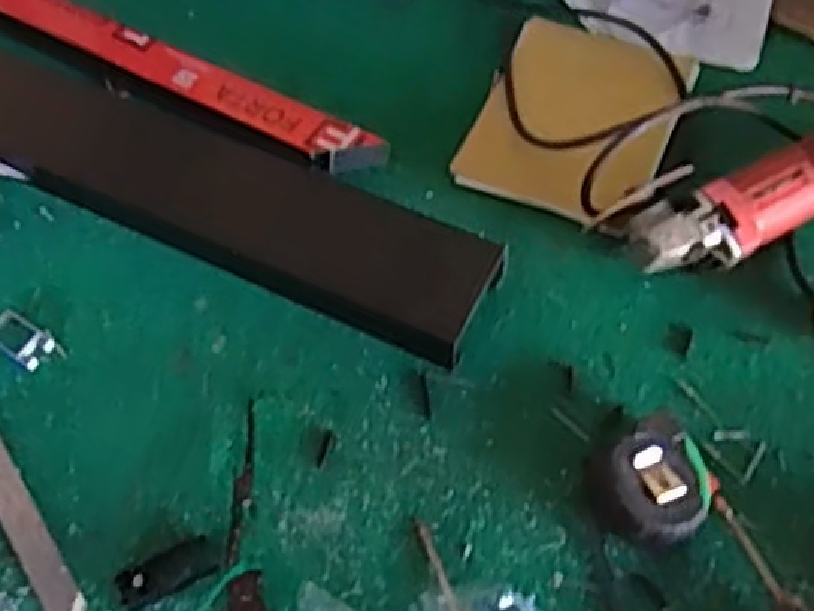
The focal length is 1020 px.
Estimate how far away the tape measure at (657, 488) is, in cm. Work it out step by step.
Endpoints: (657, 414), (657, 547)
Real size ≈ 9.5 cm
Size in pixels = 547 − 414 = 133 px
Depth = focal length × real size ÷ size in pixels = 1020 × 9.5 ÷ 133 = 72.9 cm
